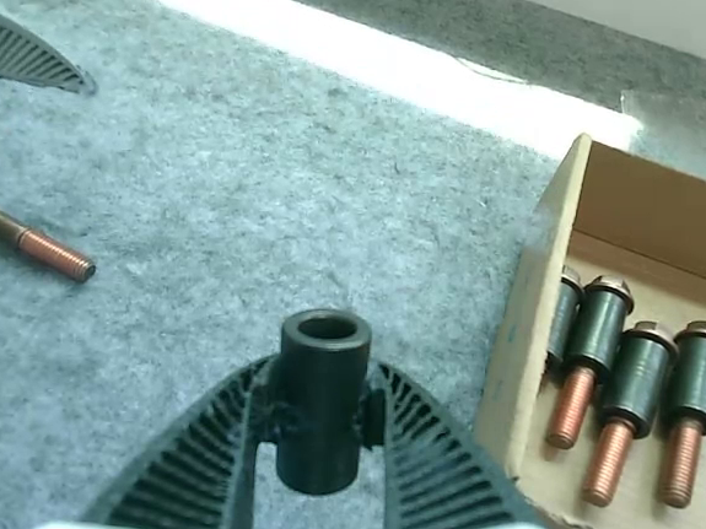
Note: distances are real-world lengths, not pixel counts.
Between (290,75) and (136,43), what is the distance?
0.09 m

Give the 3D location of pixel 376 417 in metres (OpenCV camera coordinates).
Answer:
(0.005, 0.032, 0.114)

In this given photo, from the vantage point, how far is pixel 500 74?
339 mm

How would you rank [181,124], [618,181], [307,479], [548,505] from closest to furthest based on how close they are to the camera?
[307,479] < [548,505] < [618,181] < [181,124]

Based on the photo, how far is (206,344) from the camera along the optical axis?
0.20m

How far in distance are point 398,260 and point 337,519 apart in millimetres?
107

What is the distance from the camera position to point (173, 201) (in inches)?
9.49

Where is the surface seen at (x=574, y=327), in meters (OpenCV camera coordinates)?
(0.087, 0.025, 0.218)

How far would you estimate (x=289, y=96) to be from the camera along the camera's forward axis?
296 mm

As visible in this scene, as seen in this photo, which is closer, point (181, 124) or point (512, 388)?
point (512, 388)

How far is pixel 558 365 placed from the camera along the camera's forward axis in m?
0.20

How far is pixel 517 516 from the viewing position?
0.08 m

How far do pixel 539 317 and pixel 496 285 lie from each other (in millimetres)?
72

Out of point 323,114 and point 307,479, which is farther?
point 323,114

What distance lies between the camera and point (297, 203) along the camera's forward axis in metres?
0.25

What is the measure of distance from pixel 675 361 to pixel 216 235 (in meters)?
0.19

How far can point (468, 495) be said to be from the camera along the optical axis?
83 millimetres
